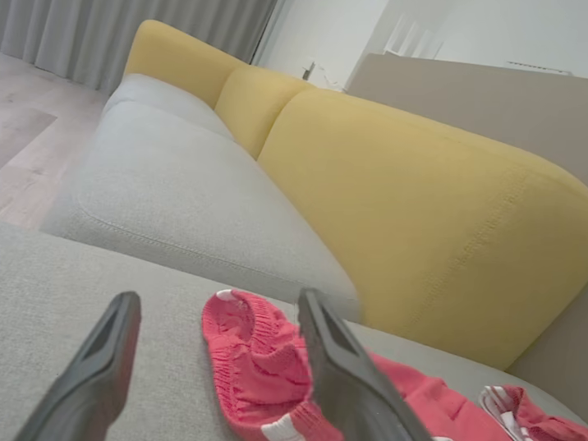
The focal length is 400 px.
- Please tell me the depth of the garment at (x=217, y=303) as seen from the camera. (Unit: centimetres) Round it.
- 34 centimetres
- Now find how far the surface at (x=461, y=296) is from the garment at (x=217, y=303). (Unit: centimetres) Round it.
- 52 centimetres
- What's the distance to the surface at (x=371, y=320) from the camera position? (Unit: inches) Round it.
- 31 inches
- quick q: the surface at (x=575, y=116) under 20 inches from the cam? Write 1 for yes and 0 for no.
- 0
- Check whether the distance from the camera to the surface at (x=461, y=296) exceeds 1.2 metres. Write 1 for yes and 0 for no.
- 0
